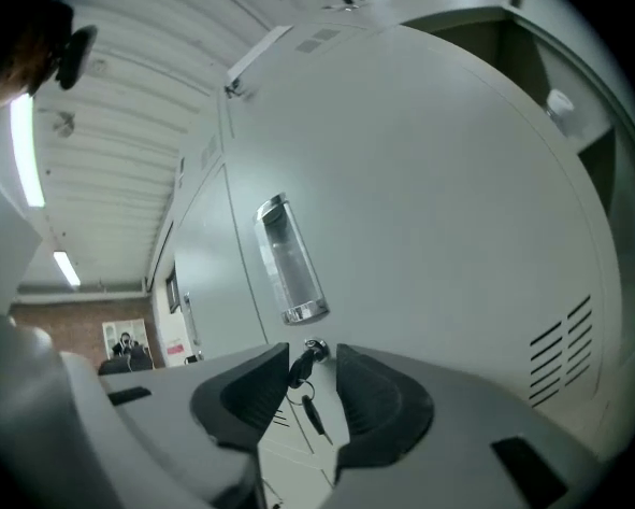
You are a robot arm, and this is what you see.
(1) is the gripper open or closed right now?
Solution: the gripper is open, with a gap between its two black fingertips.
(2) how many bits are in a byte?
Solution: eight bits
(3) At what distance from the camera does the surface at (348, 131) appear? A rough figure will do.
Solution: 4 inches
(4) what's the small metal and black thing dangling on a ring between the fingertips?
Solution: it's a set of keys hanging from a lock.
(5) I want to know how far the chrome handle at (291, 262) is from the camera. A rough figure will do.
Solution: 5 inches
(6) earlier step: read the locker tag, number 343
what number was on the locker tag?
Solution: 343
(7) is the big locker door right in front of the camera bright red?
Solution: no, it's light grey
